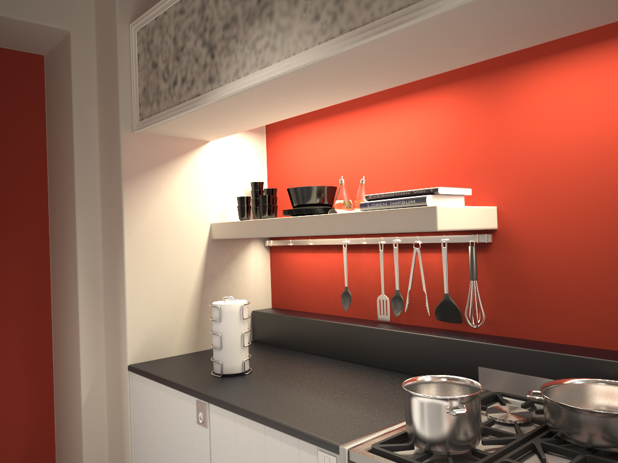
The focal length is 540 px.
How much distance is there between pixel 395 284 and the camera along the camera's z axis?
2.31 m

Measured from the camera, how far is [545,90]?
181 centimetres

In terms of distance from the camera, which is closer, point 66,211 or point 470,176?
point 470,176

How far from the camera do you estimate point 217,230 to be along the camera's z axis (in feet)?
8.80

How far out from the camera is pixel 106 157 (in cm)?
256

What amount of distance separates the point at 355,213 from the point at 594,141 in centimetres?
81

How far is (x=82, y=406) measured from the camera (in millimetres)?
2542

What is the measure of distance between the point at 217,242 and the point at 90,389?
3.05 ft

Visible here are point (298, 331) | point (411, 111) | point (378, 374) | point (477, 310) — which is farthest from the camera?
point (298, 331)

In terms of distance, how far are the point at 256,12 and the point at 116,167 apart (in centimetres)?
110

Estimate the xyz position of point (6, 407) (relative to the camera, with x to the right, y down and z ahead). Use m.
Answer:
(-1.53, 0.91, 2.71)

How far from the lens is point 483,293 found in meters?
2.00

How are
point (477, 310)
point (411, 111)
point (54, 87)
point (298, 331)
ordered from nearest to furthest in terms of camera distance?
point (477, 310) < point (411, 111) < point (298, 331) < point (54, 87)

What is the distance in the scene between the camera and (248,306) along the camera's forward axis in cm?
287

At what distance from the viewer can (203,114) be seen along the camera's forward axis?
216cm

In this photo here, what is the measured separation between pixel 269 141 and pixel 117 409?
1558mm

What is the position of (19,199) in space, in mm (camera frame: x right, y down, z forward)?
(-1505, -152, 2784)

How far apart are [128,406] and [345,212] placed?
1.32 metres

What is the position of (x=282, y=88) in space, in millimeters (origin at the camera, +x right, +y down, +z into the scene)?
(-91, -475, 1813)

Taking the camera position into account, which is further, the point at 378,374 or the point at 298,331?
the point at 298,331

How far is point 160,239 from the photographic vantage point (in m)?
2.54

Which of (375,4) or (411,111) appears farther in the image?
(411,111)

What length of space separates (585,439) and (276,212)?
176cm
